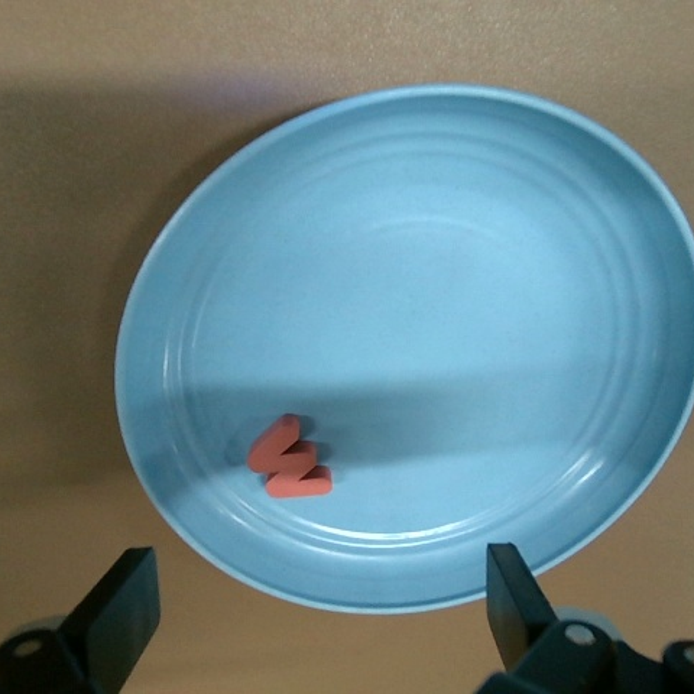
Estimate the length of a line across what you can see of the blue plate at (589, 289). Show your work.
True size: about 19.1 cm
Opposite edges: (131, 462), (691, 234)
Size in the image = sqrt((691 - 131)^2 + (462 - 234)^2) = 605 px
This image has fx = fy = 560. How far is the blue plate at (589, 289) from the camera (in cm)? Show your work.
Depth = focal length * true size / size in the image = 560 * 19.1 / 605 = 17.7 cm
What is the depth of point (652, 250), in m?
0.181
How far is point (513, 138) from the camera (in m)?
0.163
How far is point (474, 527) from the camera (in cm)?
23.5
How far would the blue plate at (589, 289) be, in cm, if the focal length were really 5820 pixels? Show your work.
Depth = focal length * true size / size in the image = 5820 * 19.1 / 605 = 183.7 cm
